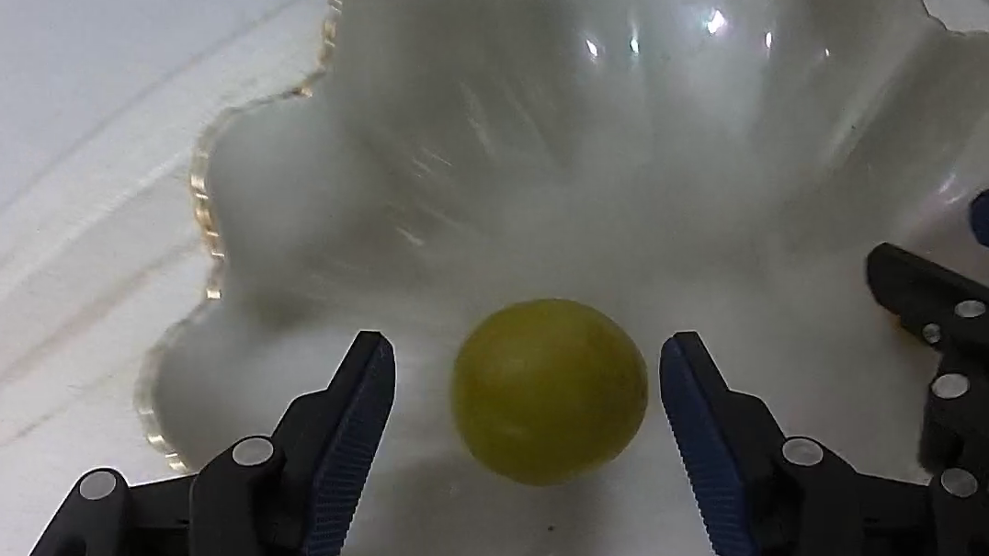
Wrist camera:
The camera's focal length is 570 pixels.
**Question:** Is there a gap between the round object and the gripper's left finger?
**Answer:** Yes, there is a gap between them.

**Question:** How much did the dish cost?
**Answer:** I can't tell the dish's price from the photo.

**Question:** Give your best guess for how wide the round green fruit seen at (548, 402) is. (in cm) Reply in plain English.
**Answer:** Approximately 4.7 cm.

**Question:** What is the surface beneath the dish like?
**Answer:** A whitish surface with faint streaks.

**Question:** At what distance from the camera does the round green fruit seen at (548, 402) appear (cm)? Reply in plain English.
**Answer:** That's 11.7 cm.

